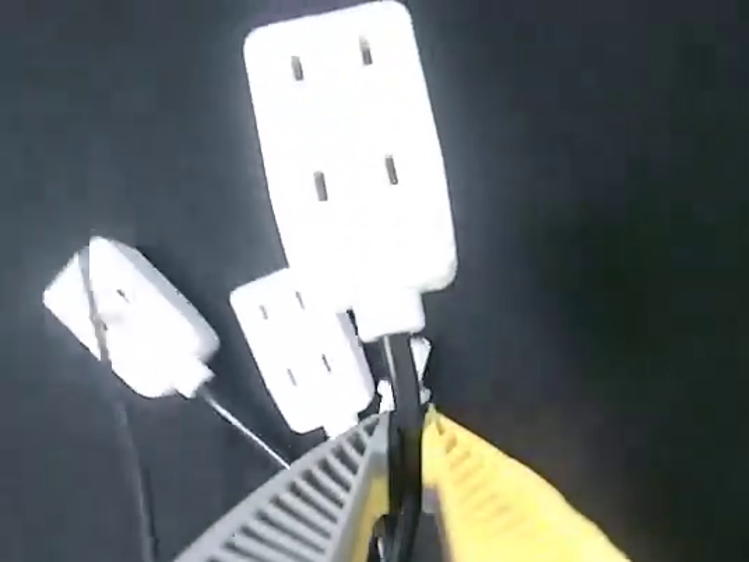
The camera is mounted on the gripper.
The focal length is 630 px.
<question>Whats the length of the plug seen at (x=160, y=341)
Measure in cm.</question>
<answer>6.0</answer>
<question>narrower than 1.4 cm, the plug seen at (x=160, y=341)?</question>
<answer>no</answer>
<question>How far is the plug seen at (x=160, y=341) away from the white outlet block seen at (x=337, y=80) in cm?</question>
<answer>12.8</answer>
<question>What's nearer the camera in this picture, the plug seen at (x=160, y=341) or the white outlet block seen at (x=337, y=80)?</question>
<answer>white outlet block</answer>
